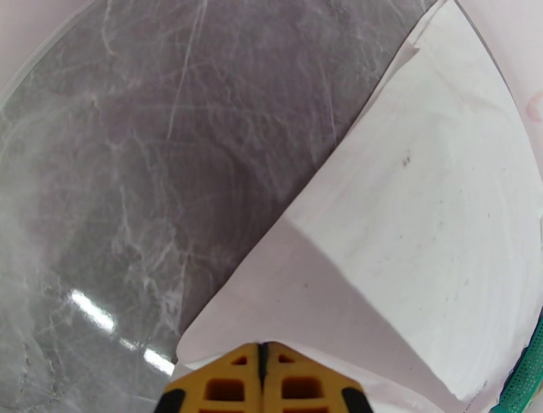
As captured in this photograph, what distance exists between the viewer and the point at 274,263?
0.542 feet

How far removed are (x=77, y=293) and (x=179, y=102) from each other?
4.88 inches

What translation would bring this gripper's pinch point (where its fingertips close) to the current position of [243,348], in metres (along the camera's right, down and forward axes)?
(-0.009, -0.006, -0.007)

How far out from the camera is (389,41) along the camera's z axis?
0.179m

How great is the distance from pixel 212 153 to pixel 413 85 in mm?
168

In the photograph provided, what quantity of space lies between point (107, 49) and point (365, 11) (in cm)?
19.1

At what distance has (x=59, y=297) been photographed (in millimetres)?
130

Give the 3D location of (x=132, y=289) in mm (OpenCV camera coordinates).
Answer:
(-73, 42, 143)

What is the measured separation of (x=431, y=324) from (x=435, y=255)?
2.73 inches

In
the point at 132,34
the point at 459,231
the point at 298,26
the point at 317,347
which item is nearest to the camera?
the point at 132,34

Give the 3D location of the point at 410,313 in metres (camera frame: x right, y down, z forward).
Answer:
(0.123, 0.084, 0.204)

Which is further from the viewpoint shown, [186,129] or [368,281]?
[368,281]

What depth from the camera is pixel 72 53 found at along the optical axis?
0.120 metres

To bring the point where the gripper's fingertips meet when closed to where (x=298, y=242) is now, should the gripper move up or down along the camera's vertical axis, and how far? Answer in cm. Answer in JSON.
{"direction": "up", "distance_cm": 3.1}

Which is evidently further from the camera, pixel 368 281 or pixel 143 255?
pixel 368 281

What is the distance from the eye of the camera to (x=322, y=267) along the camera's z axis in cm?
17.4

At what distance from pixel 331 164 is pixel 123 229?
0.417 feet

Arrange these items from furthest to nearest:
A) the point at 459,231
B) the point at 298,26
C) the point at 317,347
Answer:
the point at 459,231 > the point at 317,347 > the point at 298,26

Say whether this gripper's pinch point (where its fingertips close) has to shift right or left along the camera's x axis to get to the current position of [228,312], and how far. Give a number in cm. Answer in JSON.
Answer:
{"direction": "left", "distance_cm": 2.3}

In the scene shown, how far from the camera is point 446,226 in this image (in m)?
0.208

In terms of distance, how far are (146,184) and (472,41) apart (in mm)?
383

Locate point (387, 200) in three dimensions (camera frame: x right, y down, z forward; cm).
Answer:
(8.6, -0.9, 18.5)

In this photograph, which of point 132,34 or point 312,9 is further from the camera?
point 312,9

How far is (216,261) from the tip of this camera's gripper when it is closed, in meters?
0.074

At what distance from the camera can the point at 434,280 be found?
0.209m

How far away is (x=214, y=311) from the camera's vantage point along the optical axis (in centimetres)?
15.7

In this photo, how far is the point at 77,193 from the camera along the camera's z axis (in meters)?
0.131
